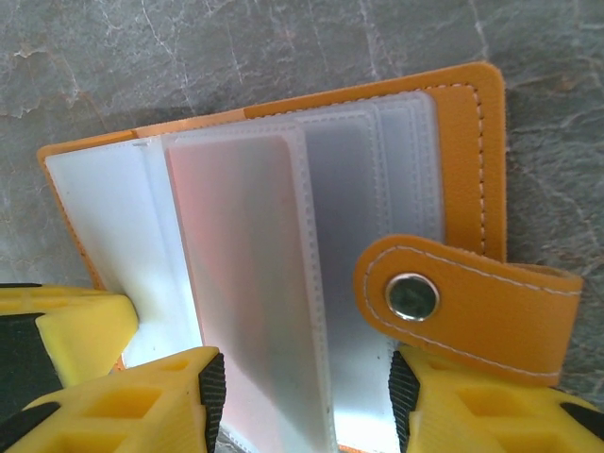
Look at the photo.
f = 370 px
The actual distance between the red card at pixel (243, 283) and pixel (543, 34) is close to 89 millimetres.
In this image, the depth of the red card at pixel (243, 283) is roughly 106 millimetres.
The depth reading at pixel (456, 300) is 69 millimetres.
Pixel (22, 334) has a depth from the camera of 108 millimetres.
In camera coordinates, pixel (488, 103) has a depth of 68 millimetres.
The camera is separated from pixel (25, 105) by 156 millimetres.
